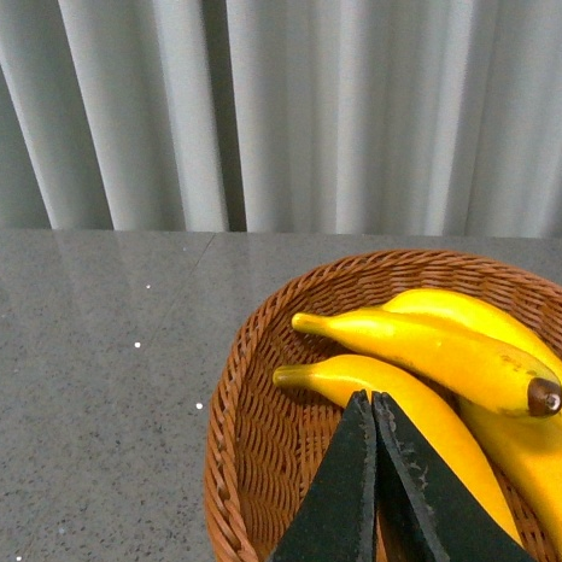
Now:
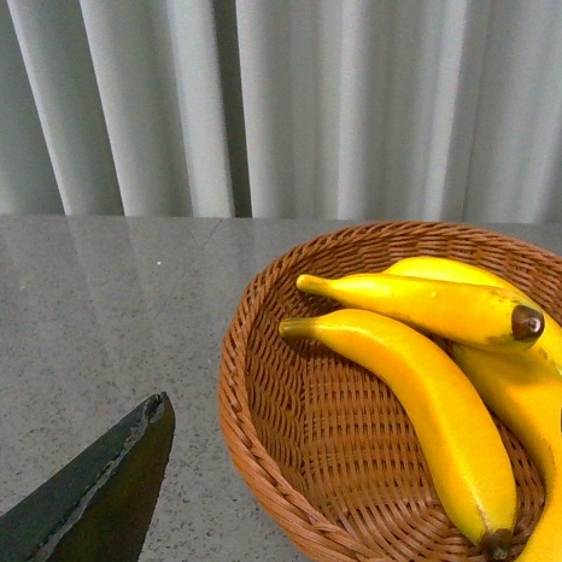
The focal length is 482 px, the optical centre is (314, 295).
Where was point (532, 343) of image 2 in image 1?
[549, 417]
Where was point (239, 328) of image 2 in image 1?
[228, 384]
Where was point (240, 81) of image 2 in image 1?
[232, 89]
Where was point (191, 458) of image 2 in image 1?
[178, 528]
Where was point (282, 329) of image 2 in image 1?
[276, 379]
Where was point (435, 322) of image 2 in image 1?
[441, 375]
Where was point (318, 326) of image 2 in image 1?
[315, 375]
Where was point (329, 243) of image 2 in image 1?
[327, 275]
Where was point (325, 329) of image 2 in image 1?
[322, 379]
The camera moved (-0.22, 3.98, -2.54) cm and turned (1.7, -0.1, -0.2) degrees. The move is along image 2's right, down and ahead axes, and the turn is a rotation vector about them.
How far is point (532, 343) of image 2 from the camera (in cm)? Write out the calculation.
In image 1: (549, 417)
Lens distortion: small
With the camera's turn undone = (549, 417) rotated by (-1.7, 0.1, 0.2) degrees = (551, 433)
Shift in y = 433 - 343 = 90 px
Pixels from centre = 433 - 295 = 138 px
Depth = (focal length × move down - pixels from centre × move ahead) / shift = (482 × 3.98 - 138 × (-2.54)) / 90 = (1918.36 - (-350.52)) / 90 = 2268.88 / 90 = 25.2 cm
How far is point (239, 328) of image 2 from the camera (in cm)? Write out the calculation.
In image 1: (228, 384)
Lens distortion: small
With the camera's turn undone = (228, 384) rotated by (-1.7, 0.1, 0.2) degrees = (228, 399)
Shift in y = 399 - 328 = 71 px
Pixels from centre = 399 - 295 = 104 px
Depth = (focal length × move down - pixels from centre × move ahead) / shift = (482 × 3.98 - 104 × (-2.54)) / 71 = (1918.36 - (-264.16)) / 71 = 2182.52 / 71 = 30.7 cm
